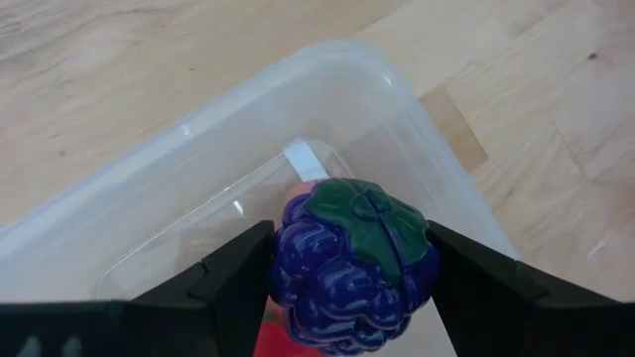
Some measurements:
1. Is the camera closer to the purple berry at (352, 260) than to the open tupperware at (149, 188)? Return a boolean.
true
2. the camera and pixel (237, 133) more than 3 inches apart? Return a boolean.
true
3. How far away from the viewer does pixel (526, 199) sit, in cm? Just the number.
17.6
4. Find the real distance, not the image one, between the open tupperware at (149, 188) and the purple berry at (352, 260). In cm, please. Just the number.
11.0
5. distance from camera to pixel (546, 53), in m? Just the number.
0.183
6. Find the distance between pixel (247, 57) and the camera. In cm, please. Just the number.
15.7
